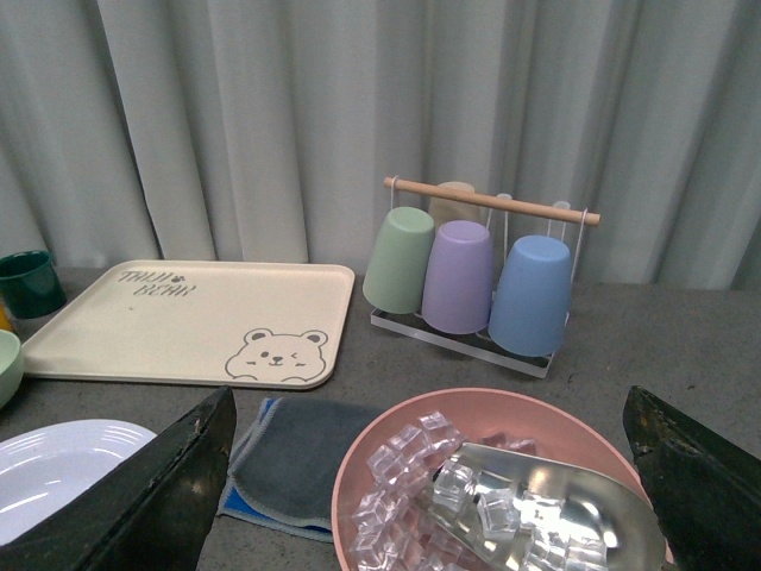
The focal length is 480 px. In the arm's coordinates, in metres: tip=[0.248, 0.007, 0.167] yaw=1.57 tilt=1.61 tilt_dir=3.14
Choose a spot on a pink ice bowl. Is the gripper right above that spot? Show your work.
Pink ice bowl: pixel (546, 415)
Where the gripper would land: below the picture
Error right in the picture ≈ 0.111 m
Error up in the picture ≈ 0.192 m
Picture right, in the arm's axes = (cos(yaw), sin(yaw)) = (cos(1.57), sin(1.57)) = (0.001, 1.000)
Picture up, in the arm's axes = (-sin(yaw), cos(yaw)) = (-1.000, 0.001)
Move = error right * picture right + error up * picture up = 0.111 * (0.001, 1.000) + 0.192 * (-1.000, 0.001) = (-0.192, 0.111) m
Goal = tip + move = (0.248, 0.007) + (-0.192, 0.111) = (0.056, 0.118) m
Length of the move = sqrt((-0.192)^2 + 0.111^2) = 0.222 m
Lined up (within 0.02 m)? 0.222 >= 0.02, so no
